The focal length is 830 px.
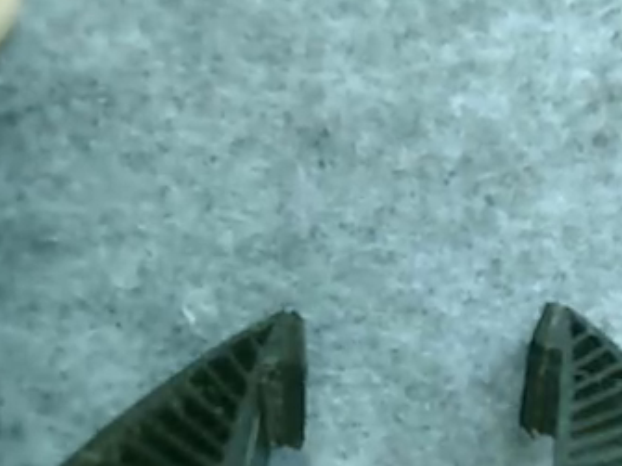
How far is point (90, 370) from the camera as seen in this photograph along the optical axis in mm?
128

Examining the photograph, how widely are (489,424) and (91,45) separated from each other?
83 millimetres

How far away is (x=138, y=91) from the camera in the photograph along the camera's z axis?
0.417 feet

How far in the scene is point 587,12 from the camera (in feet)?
0.430

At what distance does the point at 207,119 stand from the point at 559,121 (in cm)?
5.6

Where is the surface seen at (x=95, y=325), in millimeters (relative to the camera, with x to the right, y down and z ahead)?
(-32, 13, 128)

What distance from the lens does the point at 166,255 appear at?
0.128 meters

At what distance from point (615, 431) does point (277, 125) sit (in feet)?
0.211

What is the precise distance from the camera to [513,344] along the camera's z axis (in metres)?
0.127

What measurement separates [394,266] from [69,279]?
0.048 metres

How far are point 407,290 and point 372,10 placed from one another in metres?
0.043

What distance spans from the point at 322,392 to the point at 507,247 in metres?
0.037

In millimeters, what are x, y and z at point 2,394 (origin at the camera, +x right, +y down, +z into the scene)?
(-44, 23, 126)

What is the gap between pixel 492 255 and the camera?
0.420ft

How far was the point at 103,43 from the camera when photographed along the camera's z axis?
12.7cm

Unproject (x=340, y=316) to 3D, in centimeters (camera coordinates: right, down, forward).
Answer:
(0.5, 1.3, 12.8)

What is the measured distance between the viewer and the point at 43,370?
0.419 feet

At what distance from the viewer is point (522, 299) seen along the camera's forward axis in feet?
0.419
